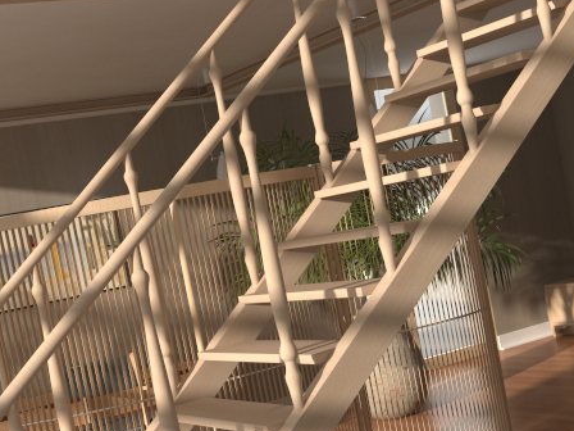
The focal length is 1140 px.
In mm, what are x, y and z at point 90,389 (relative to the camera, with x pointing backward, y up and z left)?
(-6471, -989, 1117)

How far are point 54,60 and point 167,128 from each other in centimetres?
216

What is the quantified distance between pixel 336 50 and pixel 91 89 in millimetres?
1595

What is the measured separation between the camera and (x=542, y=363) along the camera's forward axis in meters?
8.45

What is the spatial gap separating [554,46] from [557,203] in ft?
20.4

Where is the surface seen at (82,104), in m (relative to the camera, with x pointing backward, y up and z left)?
(-7.86, 0.75, 1.39)

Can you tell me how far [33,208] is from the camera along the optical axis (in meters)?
7.69

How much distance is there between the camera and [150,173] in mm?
8126

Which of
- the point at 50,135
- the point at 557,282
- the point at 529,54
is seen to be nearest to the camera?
the point at 529,54

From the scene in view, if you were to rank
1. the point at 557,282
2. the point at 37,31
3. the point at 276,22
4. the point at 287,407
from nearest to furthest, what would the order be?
the point at 287,407, the point at 37,31, the point at 276,22, the point at 557,282

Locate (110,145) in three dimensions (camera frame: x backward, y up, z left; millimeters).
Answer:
(-8002, 481, 1220)

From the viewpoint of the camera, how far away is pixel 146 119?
13.9 feet

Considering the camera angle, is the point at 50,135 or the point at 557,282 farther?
the point at 557,282

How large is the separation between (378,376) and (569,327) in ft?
9.73

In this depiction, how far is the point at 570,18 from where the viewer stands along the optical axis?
4.04 metres

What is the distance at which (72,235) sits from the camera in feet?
25.6

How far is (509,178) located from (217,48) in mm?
3898

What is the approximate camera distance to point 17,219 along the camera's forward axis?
4.28m

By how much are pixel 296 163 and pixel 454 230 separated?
12.8 ft

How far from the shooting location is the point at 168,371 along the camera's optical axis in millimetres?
4173

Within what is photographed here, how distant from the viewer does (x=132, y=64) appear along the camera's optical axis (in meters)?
6.72

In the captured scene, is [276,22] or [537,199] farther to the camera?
[537,199]

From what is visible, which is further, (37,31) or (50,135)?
(50,135)
